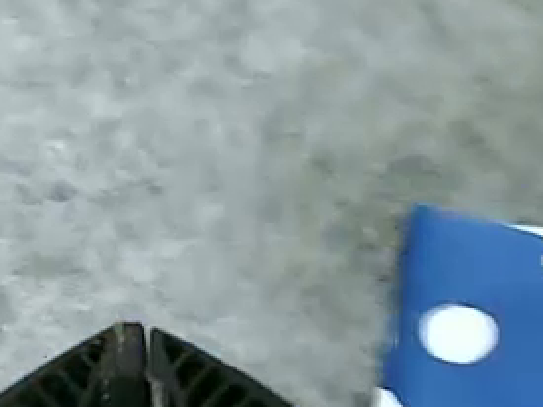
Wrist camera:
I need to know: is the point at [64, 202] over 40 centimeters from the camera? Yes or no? no
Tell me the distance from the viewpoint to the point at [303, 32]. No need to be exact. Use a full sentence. The distance between the lens and the point at [303, 32] is 15 centimeters.
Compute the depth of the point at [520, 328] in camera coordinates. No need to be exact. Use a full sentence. The distance from the camera to the point at [520, 328] is 16 centimeters.
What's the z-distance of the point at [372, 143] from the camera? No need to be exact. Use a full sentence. In camera coordinates, the point at [372, 143] has a depth of 16 centimeters.
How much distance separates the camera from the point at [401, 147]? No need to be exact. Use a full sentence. The point at [401, 147] lies at roughly 16 centimeters from the camera.
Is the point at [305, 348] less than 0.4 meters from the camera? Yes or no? yes
